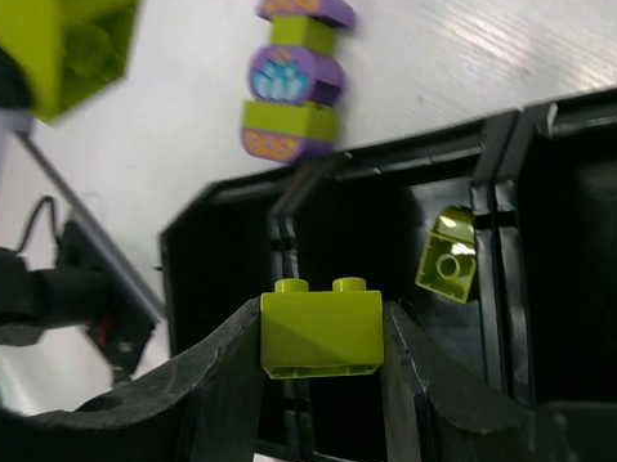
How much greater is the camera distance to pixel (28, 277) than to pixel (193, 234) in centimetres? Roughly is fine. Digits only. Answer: 11
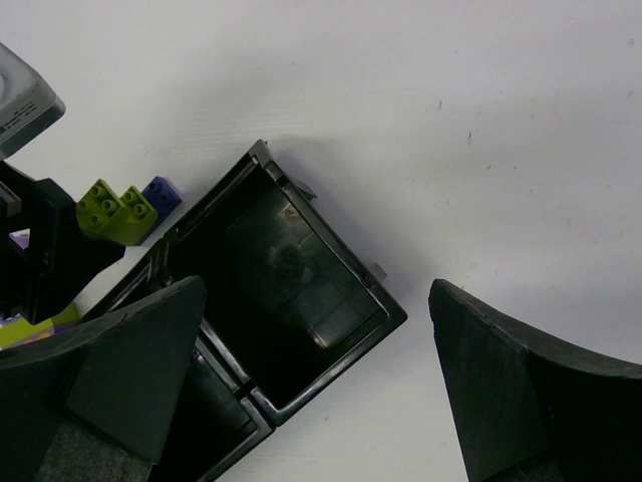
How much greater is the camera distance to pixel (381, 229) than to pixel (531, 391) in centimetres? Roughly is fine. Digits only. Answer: 26
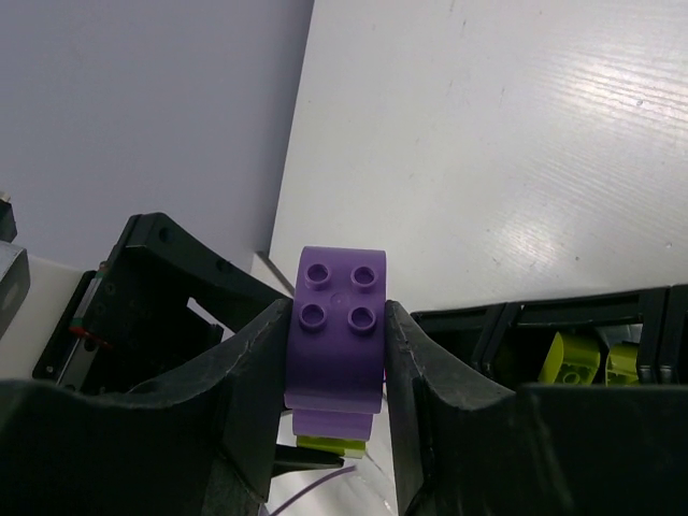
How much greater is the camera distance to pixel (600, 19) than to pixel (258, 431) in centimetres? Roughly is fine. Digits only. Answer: 21
